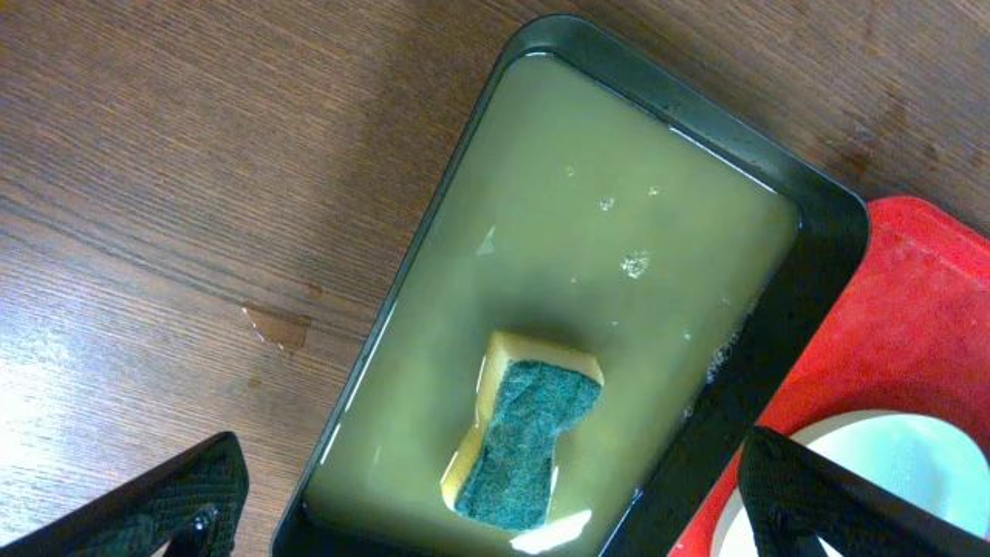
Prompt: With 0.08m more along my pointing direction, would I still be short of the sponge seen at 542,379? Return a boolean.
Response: True

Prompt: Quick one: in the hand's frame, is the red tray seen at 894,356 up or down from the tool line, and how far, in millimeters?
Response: Down 100mm

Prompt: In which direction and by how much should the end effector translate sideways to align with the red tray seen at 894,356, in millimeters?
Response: Right 239mm

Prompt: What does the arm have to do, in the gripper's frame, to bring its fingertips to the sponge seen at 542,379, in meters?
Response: Right 0.021m, down 0.071m, forward 0.117m

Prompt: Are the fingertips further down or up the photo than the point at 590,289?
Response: Down

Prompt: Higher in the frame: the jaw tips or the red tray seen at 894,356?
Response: The red tray seen at 894,356

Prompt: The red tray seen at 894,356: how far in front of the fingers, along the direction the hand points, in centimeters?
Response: Approx. 17.7cm

